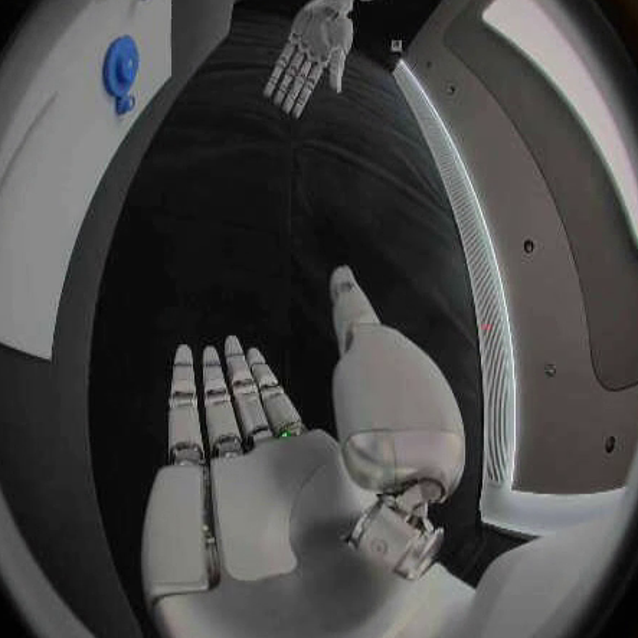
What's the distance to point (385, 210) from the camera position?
101.1 centimeters.
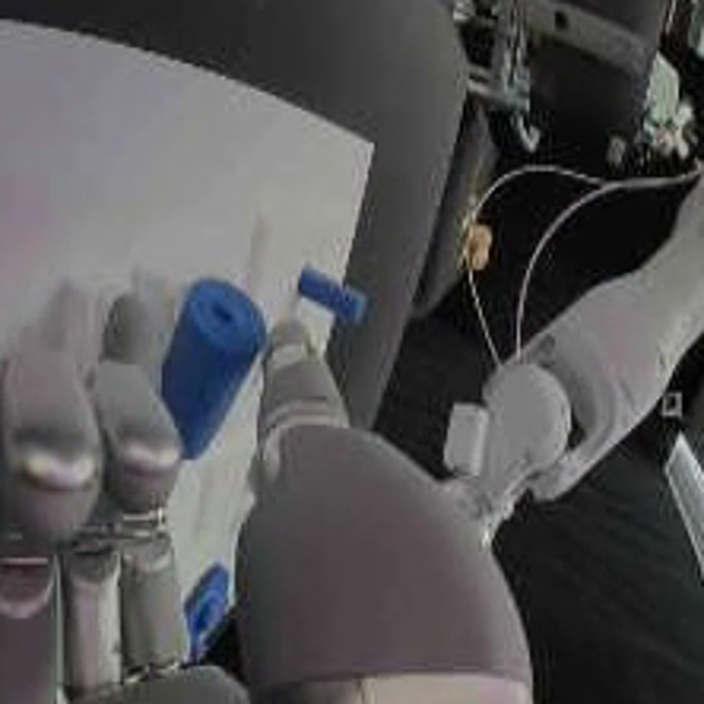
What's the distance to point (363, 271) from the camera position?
42.0 centimeters.
